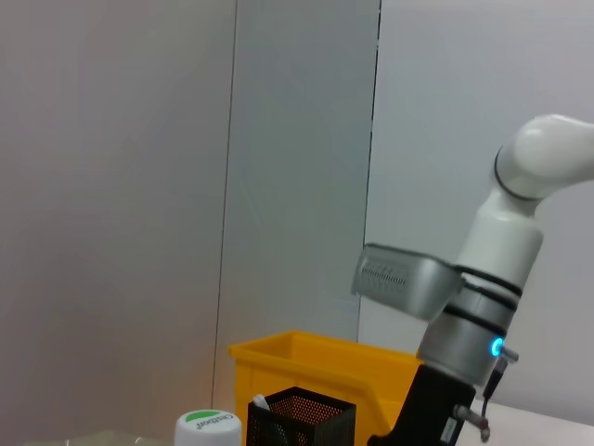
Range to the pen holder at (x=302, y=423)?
Around 474 mm
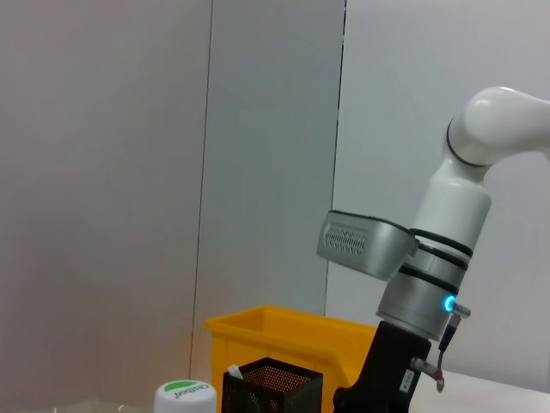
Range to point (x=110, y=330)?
Around 602 mm
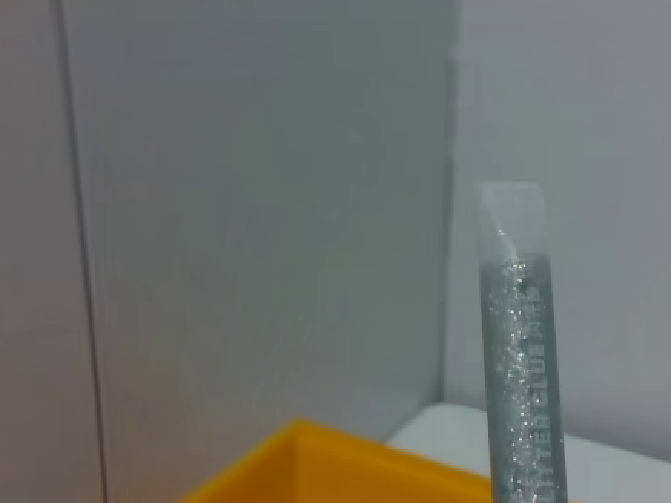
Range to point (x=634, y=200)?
Around 718 mm
